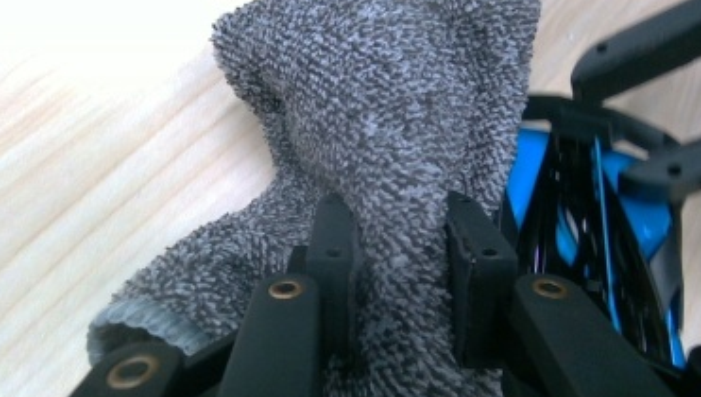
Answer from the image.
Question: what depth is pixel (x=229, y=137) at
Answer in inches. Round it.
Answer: Roughly 6 inches.

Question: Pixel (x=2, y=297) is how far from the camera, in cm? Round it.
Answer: Roughly 12 centimeters.

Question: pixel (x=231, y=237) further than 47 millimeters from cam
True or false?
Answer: True.

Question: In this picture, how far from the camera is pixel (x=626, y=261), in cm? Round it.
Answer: Roughly 11 centimeters.

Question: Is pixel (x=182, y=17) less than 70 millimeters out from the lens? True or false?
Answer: False.

